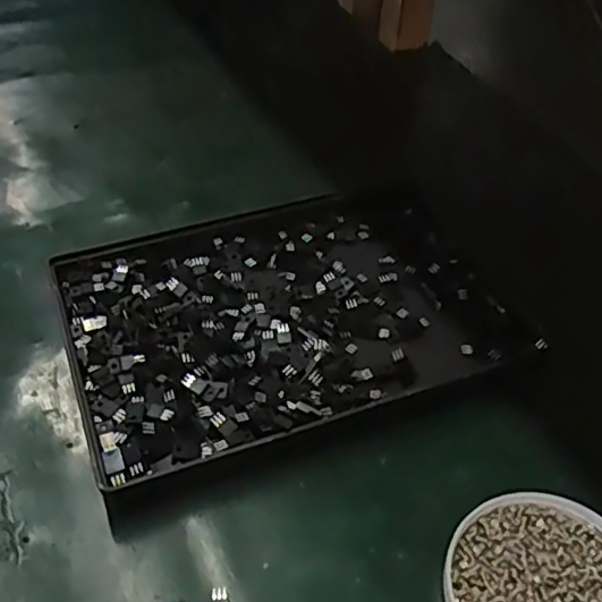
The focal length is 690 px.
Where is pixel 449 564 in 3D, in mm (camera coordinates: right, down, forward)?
(73, 130, 338)

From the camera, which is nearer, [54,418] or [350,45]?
[54,418]

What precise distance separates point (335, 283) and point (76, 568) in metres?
0.244

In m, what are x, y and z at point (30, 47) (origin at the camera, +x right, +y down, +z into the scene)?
(-0.288, -0.269, 0.735)

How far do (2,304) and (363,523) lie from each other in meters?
0.292

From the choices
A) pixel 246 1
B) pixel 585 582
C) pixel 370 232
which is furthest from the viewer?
pixel 246 1

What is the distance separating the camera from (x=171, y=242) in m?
0.496

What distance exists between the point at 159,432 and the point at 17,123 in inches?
15.34

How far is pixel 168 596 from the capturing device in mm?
336

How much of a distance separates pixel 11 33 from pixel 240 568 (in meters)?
0.715

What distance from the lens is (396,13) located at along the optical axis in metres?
0.720

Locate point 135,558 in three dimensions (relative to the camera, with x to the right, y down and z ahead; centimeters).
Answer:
(-8.6, 13.4, 35.3)

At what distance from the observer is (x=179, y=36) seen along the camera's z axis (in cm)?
79.4

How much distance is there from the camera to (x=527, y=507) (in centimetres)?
36.5

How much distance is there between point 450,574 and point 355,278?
218 millimetres

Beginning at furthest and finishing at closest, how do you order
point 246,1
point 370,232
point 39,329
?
point 246,1 → point 370,232 → point 39,329

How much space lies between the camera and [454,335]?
0.457 metres

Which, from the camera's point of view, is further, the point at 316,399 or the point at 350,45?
the point at 350,45

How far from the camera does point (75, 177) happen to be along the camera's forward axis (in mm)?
576

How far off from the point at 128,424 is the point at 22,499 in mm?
70

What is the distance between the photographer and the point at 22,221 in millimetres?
546

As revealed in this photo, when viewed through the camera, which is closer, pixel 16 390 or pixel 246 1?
pixel 16 390

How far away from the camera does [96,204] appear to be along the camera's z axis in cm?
55.4
